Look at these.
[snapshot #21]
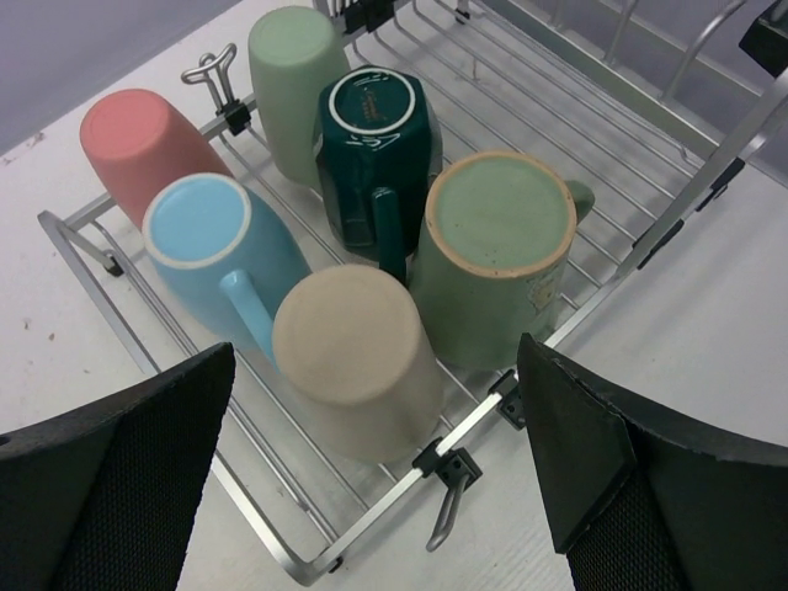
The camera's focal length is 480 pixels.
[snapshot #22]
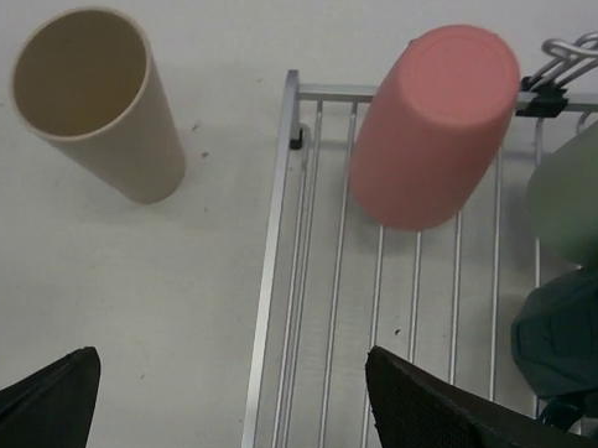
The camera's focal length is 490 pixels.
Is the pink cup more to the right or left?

right

